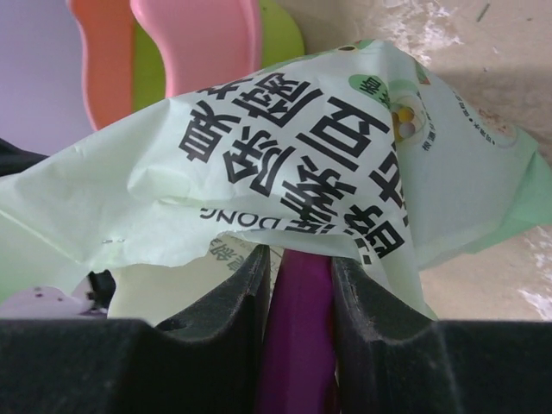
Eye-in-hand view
distance from camera to point x=19, y=356?
about 3 cm
distance from camera to point x=332, y=239?
about 12 cm
distance from camera to point x=197, y=198?
about 14 cm
distance from camera to point x=20, y=197?
about 16 cm
distance from camera to point x=63, y=40?
about 71 cm
